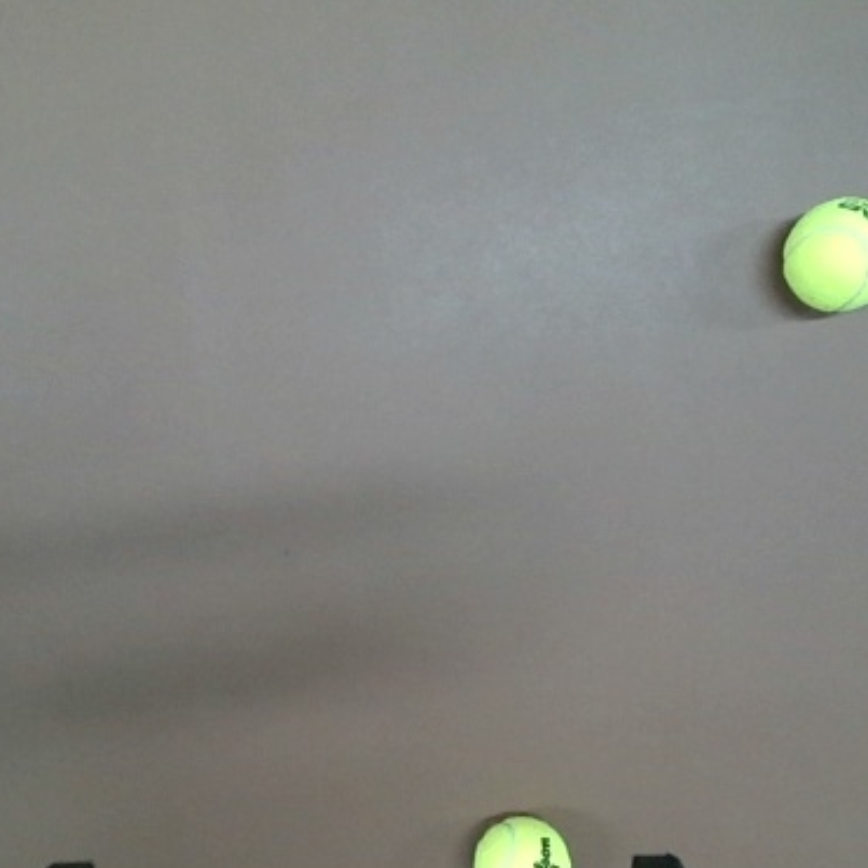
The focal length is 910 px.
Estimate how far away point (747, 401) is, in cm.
60.4
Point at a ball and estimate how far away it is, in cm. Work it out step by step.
Location: (845, 246)
Endpoints: (843, 197), (843, 310)
Size in pixels = 310 − 197 = 113 px
Actual size ≈ 6.5 cm
Depth = focal length × actual size / size in pixels = 910 × 6.5 / 113 = 52.3 cm
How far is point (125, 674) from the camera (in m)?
0.646
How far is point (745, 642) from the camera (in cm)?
63.8
